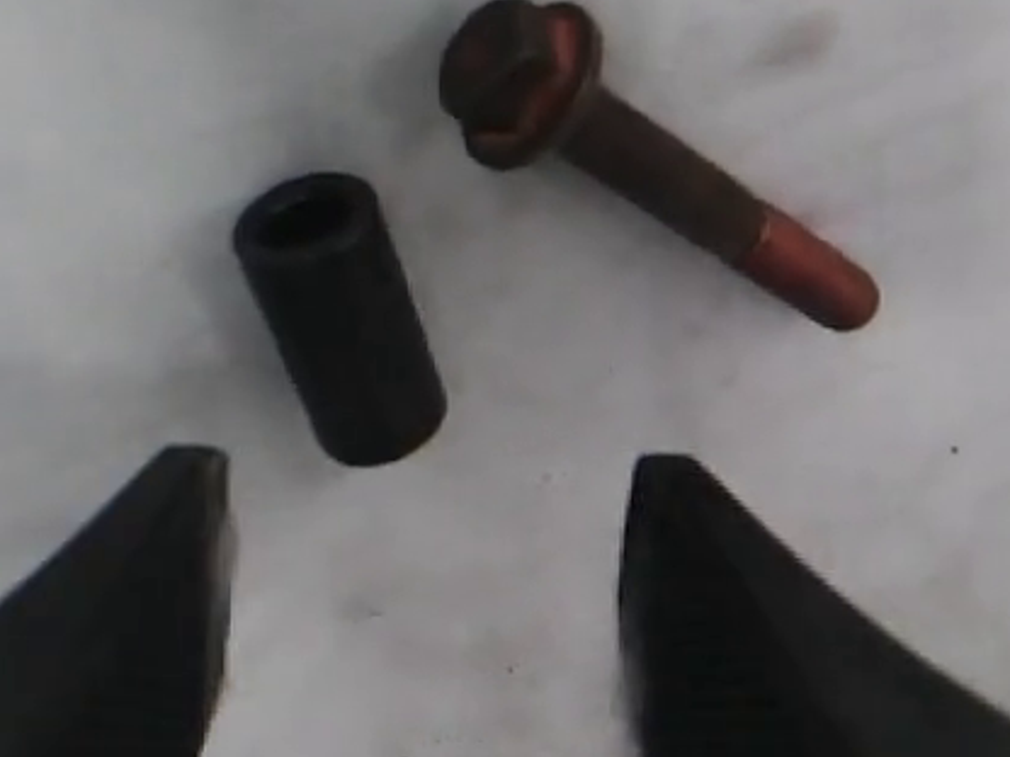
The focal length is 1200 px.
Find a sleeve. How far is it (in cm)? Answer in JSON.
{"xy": [338, 316], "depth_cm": 13.9}
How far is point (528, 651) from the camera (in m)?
0.202
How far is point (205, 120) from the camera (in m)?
0.141
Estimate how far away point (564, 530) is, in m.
0.189
